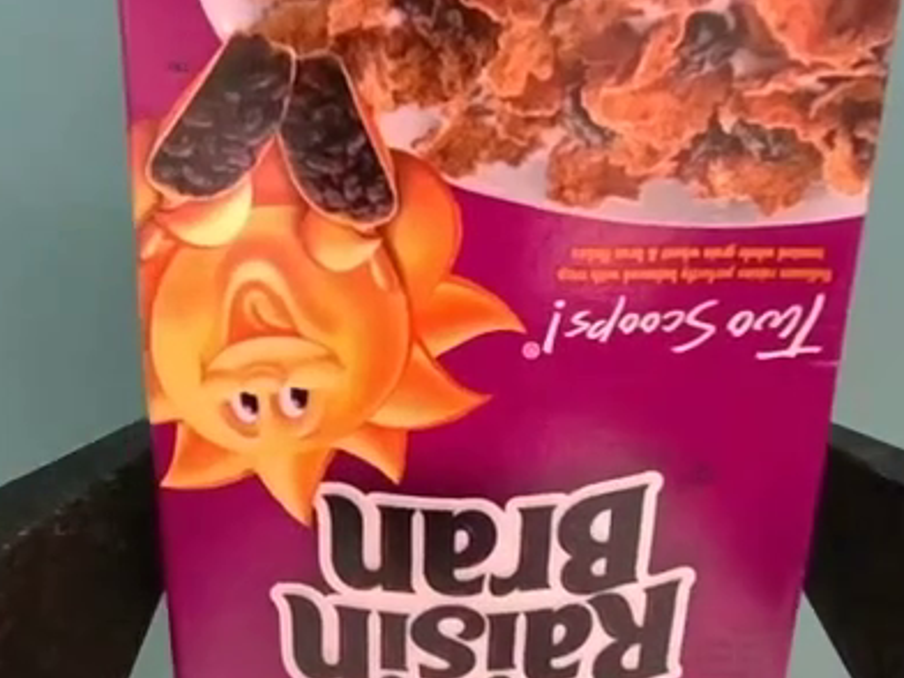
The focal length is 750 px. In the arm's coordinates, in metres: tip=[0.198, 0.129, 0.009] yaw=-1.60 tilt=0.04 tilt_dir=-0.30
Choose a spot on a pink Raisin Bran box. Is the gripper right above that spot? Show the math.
Pink Raisin Bran box: at (506, 118)
Going straight down, the gripper lands at: (492, 452)
Offset right in the image ≈ -0.003 m
Offset up in the image ≈ 0.048 m
Image right, in the arm's axes = (cos(yaw), sin(yaw)) = (cos(-1.60), sin(-1.60)) = (-0.029, -1.000)
Image up, in the arm's axes = (-sin(yaw), cos(yaw)) = (1.000, -0.029)
Move = offset right × image right + offset up × image up = -0.003 × (-0.029, -1.000) + 0.048 × (1.000, -0.029) = (0.048, 0.002) m
New position = tip + move = (0.198, 0.129) + (0.048, 0.002) = (0.246, 0.131) m
Distance to move = √(0.048² + 0.002²) = 0.048 m
Lined up (within 0.02 m)? 0.048 ≥ 0.02, so no
